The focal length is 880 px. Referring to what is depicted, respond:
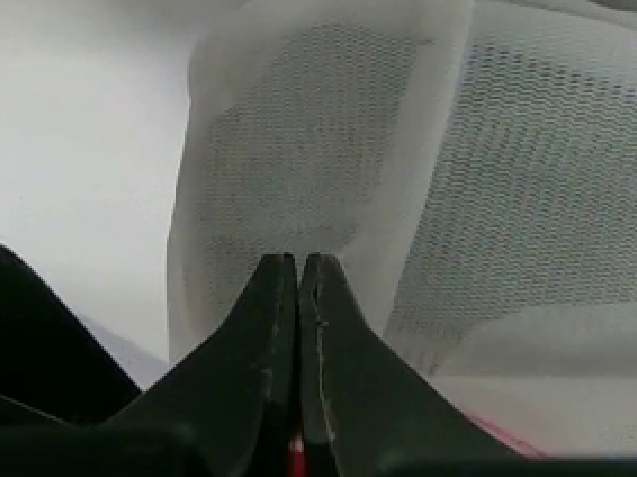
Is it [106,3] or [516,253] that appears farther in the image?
[106,3]

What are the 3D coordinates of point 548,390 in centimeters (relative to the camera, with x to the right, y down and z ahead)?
(4.7, 3.1, 18.5)

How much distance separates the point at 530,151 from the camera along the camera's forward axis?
0.170 metres

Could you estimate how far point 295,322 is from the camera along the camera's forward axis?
0.111 meters

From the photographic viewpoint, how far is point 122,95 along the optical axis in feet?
1.125

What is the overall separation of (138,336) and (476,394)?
24.49 inches

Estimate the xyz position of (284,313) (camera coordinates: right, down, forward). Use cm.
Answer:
(-0.4, 0.9, 11.2)

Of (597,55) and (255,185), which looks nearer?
(597,55)

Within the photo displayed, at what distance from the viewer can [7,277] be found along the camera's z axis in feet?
0.446

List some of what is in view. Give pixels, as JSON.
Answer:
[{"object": "mesh dome", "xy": [509, 178]}]

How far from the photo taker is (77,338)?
14.5cm

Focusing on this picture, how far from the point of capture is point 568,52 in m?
0.165

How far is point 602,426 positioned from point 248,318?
106 mm

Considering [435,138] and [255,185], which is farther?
[255,185]

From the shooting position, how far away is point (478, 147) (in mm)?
169

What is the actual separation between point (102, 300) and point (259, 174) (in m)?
0.522

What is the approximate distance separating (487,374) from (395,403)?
10.4 cm

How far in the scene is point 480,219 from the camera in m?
0.174
